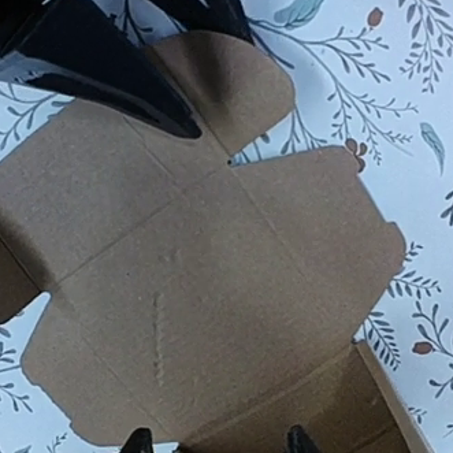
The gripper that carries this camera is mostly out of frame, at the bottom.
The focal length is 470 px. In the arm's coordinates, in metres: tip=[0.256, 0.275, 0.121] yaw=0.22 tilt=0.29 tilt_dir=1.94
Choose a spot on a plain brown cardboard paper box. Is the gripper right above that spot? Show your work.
Plain brown cardboard paper box: at (212, 285)
Where the gripper would land: (227, 292)
Gap right in the image: about -0.006 m
Gap up in the image: about 0.003 m
Image right, in the arm's axes = (cos(yaw), sin(yaw)) = (cos(0.22), sin(0.22)) = (0.976, 0.218)
Image up, in the arm's axes = (-sin(yaw), cos(yaw)) = (-0.218, 0.976)
Move = gap right * image right + gap up * image up = -0.006 * (0.976, 0.218) + 0.003 * (-0.218, 0.976) = (-0.007, 0.002) m
New position = tip + move = (0.256, 0.275) + (-0.007, 0.002) = (0.249, 0.277) m
Distance to move = sqrt((-0.007)^2 + 0.002^2) = 0.007 m
Lined up (within 0.02 m)? 0.007 < 0.02, so yes
